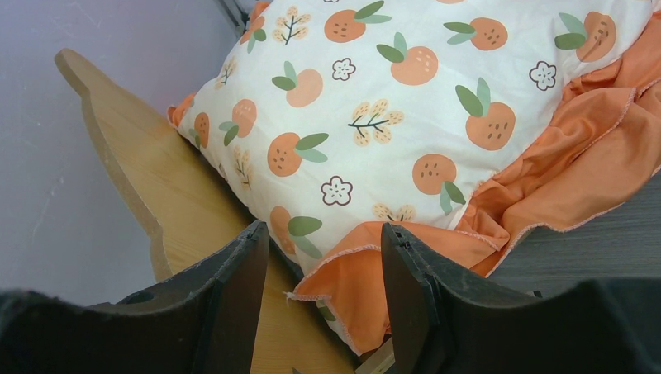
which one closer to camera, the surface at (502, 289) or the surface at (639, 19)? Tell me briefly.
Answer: Going with the surface at (502, 289).
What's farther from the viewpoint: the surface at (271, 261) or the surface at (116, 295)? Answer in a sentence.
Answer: It would be the surface at (116, 295).
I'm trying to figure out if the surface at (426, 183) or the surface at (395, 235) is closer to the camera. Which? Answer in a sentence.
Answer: The surface at (395, 235) is closer.
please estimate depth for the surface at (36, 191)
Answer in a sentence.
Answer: Its depth is about 13 inches.
